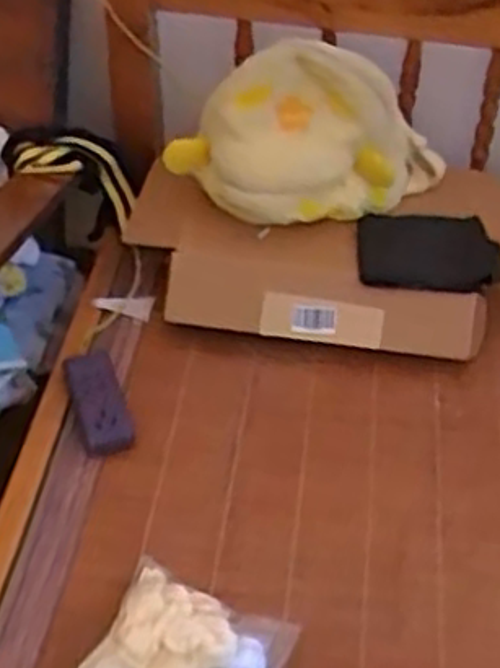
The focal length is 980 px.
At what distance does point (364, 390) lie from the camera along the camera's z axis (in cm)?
110.0

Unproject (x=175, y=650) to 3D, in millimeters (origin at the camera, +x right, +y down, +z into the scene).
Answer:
(-61, 262, 827)

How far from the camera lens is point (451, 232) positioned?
1175mm

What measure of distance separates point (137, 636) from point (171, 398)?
1.030 feet

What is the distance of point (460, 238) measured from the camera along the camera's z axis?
116.9 cm

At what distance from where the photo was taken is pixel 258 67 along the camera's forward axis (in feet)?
3.591

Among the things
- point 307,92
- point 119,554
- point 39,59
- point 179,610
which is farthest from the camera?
point 39,59

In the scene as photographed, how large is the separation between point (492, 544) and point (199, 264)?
1.570 ft

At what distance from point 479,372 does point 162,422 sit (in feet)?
1.203

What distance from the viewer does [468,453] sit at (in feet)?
3.398

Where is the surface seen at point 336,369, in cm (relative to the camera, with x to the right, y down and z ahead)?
(10.0, 4.0, 113.0)

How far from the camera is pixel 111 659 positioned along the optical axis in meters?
0.835

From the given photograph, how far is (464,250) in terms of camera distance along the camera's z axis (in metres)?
1.158

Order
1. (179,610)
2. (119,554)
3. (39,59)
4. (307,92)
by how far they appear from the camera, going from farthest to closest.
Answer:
(39,59), (307,92), (119,554), (179,610)

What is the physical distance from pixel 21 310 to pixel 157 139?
0.278 meters

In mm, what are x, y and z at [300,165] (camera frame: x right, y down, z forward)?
(60, -196, 1139)

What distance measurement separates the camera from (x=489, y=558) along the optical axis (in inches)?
37.01

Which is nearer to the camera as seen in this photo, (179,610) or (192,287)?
(179,610)

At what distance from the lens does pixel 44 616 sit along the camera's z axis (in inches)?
37.37

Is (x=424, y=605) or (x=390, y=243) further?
(x=390, y=243)

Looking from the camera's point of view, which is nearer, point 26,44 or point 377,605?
point 377,605

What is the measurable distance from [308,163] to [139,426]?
35.7 cm

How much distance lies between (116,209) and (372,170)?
36.3 cm
